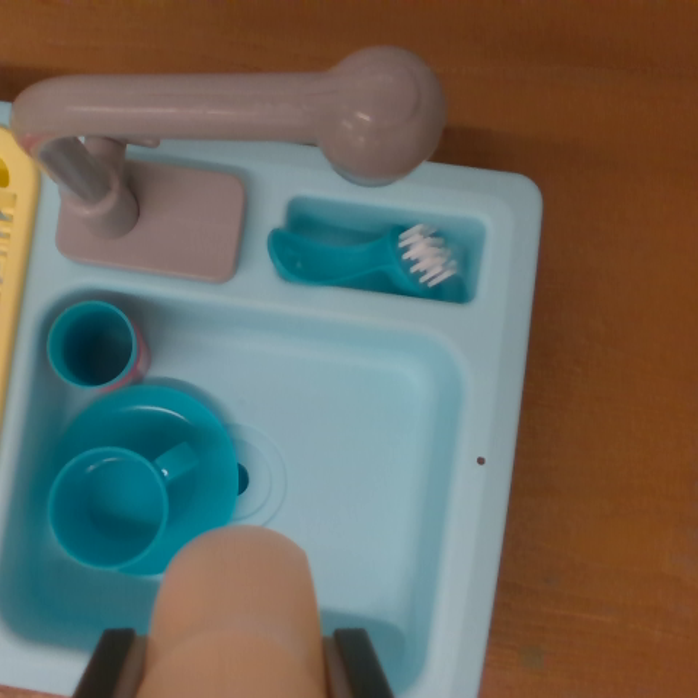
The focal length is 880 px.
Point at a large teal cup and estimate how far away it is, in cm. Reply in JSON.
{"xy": [108, 505], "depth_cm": 46.9}
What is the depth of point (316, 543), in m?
0.47
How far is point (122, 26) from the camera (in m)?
0.53
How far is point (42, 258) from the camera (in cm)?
42.2
